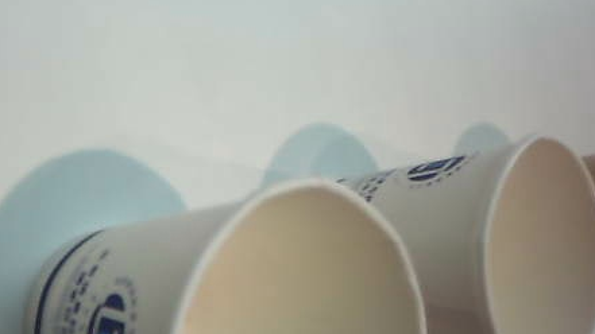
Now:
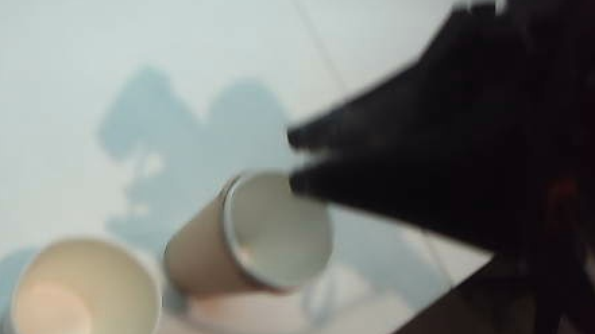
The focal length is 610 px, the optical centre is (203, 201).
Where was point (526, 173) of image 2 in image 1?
out of view
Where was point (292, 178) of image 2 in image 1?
moved
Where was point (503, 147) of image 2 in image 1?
out of view
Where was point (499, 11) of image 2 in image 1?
moved
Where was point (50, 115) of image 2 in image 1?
out of view
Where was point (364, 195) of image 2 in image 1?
moved
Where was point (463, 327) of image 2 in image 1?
out of view
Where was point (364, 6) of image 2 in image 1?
out of view
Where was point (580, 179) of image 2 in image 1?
out of view
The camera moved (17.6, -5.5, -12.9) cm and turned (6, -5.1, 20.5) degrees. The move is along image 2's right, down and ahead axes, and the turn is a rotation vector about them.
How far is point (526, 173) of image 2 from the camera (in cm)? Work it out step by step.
Same point in image 1: out of view, so can't triangulate
Depth by eye ~ 19.5 cm
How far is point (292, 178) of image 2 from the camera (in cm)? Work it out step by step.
Same point in image 1: it moved, so can't triangulate
Depth by eye ~ 24.1 cm
